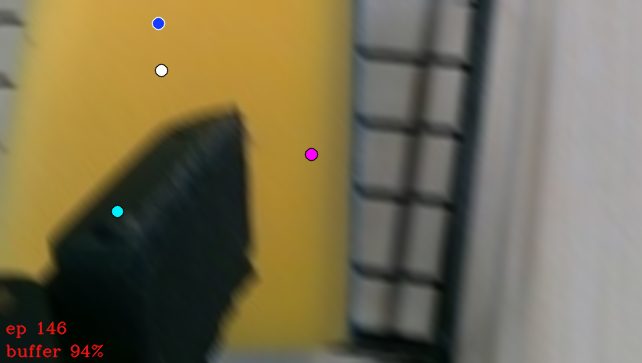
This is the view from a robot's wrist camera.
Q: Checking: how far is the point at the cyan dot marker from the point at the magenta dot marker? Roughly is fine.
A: 70 millimetres.
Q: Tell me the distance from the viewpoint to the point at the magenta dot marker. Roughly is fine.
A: 140 millimetres.
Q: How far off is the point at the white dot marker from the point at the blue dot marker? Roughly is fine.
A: 11 millimetres.
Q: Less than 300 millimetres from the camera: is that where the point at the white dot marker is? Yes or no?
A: Yes.
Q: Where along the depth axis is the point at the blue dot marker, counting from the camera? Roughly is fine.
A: 150 millimetres.
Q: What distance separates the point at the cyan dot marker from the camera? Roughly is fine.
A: 74 millimetres.
